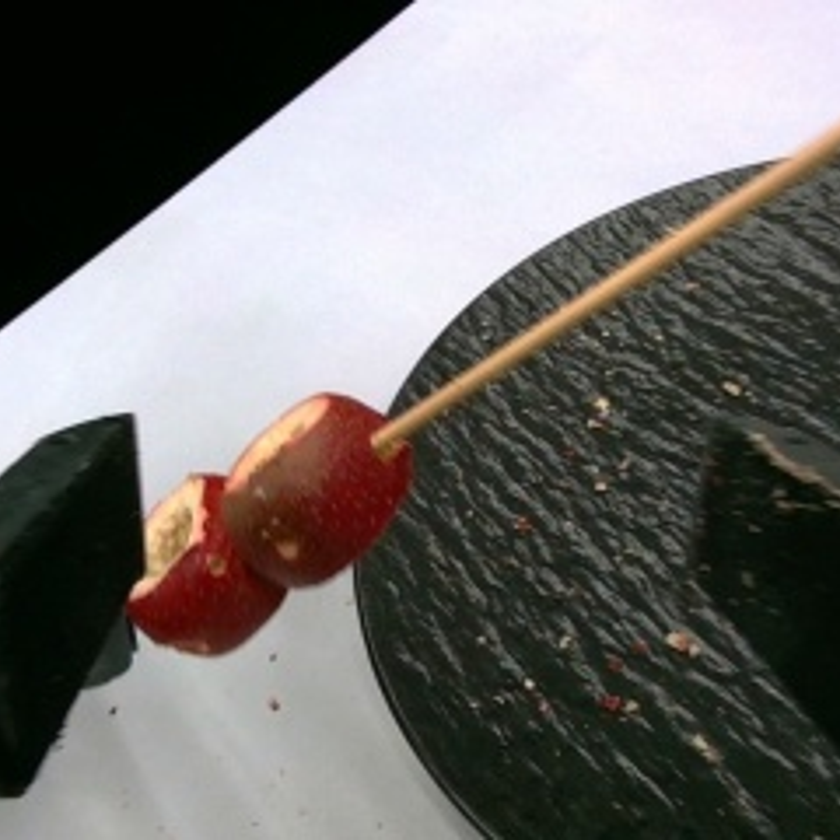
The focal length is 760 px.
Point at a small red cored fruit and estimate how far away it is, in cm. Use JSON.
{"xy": [316, 491], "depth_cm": 11.2}
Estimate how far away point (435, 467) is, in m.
0.21
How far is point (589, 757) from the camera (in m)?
0.15
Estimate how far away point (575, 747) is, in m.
0.15
